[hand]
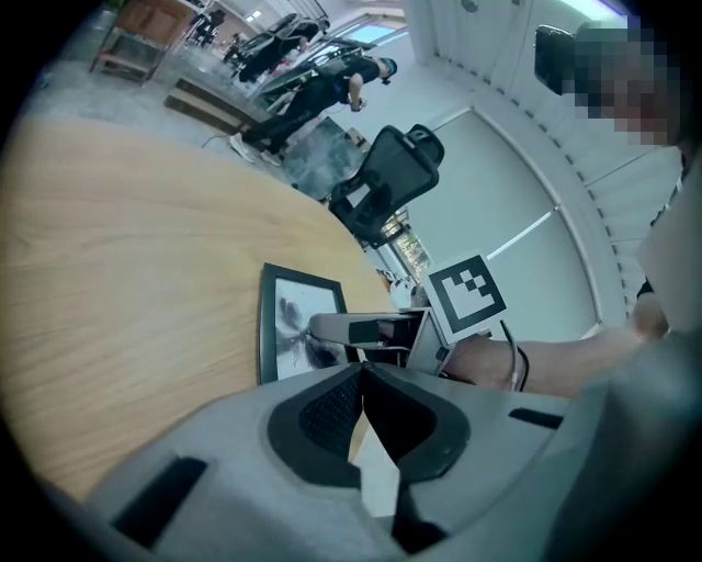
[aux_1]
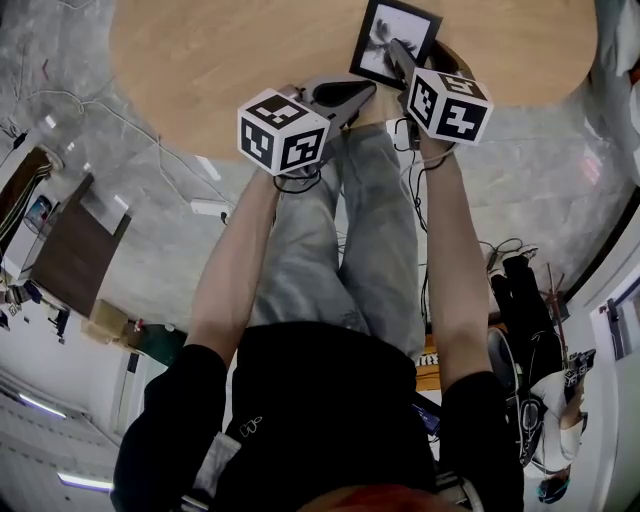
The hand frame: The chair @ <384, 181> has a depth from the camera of 94.1 cm.
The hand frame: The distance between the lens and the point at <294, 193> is 38.5 cm.
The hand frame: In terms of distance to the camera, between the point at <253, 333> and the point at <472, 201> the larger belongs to the point at <472, 201>.
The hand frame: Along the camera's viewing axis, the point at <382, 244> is 128.5 cm out.
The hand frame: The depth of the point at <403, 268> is 186.7 cm.
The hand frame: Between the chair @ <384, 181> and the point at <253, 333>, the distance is 108.3 cm.
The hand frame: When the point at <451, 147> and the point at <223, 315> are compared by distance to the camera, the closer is the point at <223, 315>.
